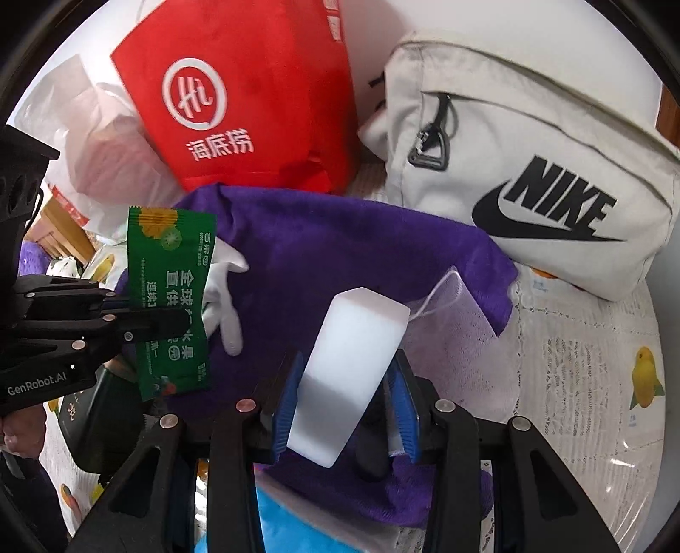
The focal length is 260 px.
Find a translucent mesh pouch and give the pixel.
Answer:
(446, 314)

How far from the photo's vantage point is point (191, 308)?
13.5cm

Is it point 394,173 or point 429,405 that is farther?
point 394,173

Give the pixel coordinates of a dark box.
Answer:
(89,425)

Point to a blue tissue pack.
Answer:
(306, 528)

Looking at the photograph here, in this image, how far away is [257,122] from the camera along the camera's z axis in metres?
0.186

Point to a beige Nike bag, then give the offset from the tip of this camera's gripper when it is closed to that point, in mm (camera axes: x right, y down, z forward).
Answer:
(531, 169), offset (129, -120, 6)

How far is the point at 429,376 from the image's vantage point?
0.141m

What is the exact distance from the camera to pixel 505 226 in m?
0.169

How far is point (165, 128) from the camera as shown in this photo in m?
0.202

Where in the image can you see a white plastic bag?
(85,141)

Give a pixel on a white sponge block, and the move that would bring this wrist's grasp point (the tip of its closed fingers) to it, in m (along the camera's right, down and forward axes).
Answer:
(352, 374), offset (0.002, -0.004, -0.034)

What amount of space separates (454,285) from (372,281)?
0.066m

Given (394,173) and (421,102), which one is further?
(394,173)

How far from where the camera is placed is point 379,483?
121 millimetres

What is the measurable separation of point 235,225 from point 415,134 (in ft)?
0.668

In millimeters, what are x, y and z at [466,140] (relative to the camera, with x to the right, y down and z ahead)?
(87, -108, 153)

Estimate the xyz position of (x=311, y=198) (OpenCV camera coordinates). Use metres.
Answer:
(-0.031, -0.083, 0.227)

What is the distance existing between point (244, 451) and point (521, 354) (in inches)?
7.40

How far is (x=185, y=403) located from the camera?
159 millimetres

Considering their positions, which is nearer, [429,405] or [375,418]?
[429,405]

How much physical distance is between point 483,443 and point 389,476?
0.285 ft

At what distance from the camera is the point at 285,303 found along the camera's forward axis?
20.8 cm
